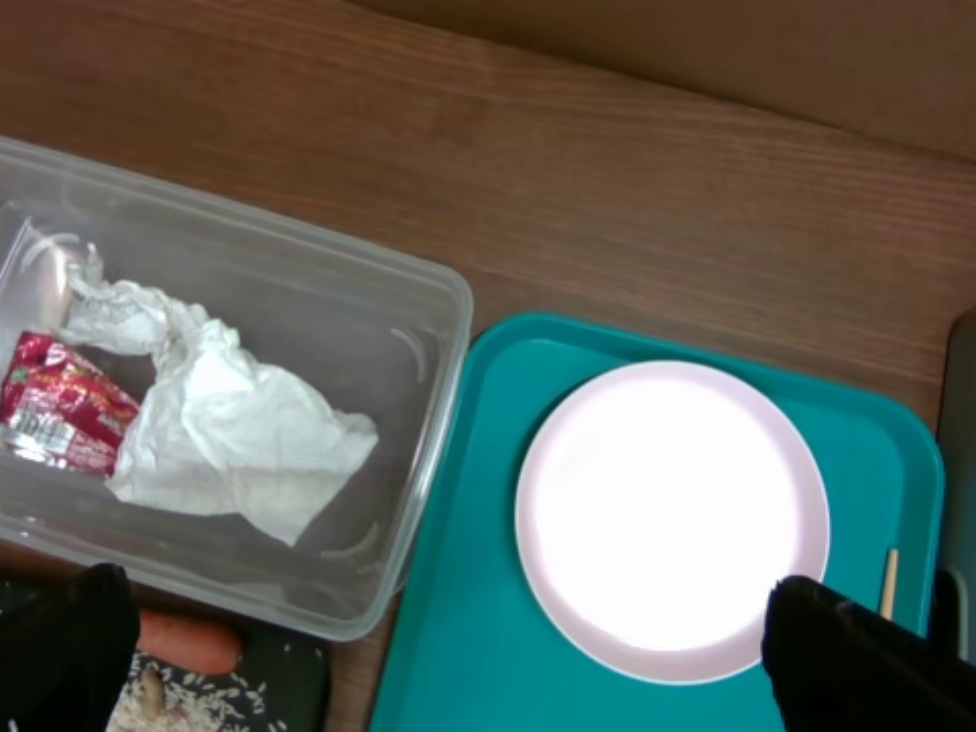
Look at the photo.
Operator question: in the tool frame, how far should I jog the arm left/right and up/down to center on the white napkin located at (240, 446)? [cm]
12.1 centimeters left and 13.4 centimeters down
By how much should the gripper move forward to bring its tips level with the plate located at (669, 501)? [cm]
25.8 centimeters
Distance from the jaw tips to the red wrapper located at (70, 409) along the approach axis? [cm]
26.0 centimeters
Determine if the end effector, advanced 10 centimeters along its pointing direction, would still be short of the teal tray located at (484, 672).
yes
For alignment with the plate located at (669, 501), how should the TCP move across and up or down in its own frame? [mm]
133 millimeters right and 181 millimeters down
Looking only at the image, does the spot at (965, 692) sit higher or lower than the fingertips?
lower
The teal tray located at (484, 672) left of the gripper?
no
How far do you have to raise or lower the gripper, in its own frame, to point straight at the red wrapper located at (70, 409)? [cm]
11.7 centimeters down
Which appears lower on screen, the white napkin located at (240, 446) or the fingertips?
the fingertips
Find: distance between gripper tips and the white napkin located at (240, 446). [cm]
30.6 centimeters
